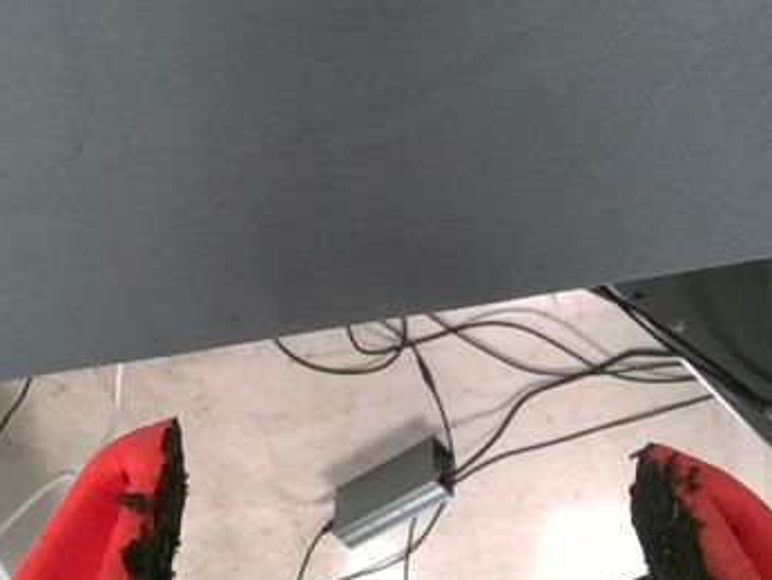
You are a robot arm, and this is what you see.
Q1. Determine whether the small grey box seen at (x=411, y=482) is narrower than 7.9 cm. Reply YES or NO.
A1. NO.

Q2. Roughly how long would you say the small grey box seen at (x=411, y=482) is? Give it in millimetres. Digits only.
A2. 230

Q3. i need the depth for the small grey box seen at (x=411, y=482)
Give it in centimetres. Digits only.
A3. 147.3

